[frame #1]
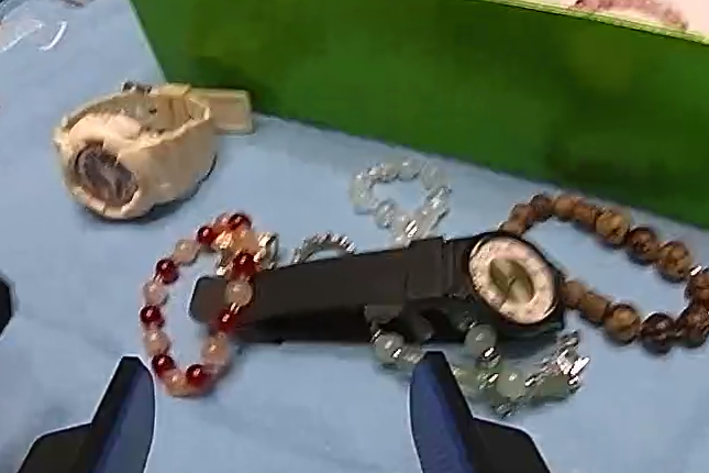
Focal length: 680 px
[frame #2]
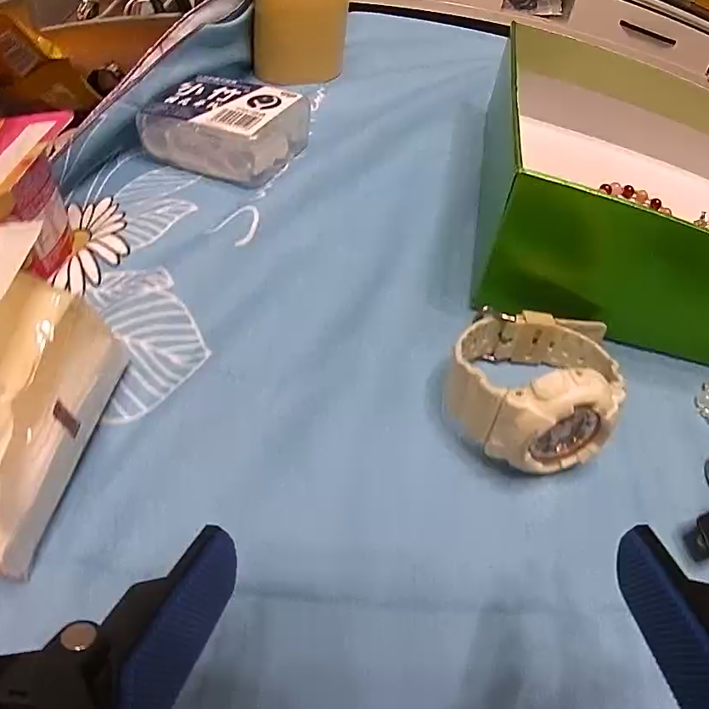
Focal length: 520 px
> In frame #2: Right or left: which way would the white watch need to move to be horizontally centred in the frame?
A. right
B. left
B
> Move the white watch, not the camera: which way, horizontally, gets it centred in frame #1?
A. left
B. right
B
